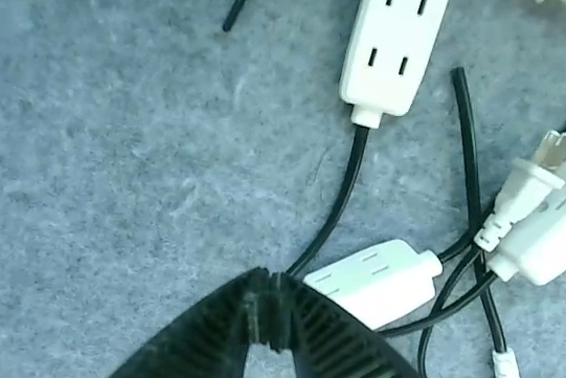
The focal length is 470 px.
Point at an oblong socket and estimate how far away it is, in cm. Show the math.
Pixel: (372, 280)
Endpoints: (362, 250), (393, 320)
Apparent size = √((393 − 362)² + (320 − 250)²) = 77 px
True size ≈ 3.4 cm
Depth = focal length × true size / apparent size = 470 × 3.4 / 77 = 20.8 cm
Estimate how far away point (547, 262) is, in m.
0.201
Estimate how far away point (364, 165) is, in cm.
20.7
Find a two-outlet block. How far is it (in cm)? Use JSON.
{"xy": [393, 39], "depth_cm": 19.1}
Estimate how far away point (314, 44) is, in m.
0.194
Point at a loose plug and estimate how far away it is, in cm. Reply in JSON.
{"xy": [514, 205], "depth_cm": 20.7}
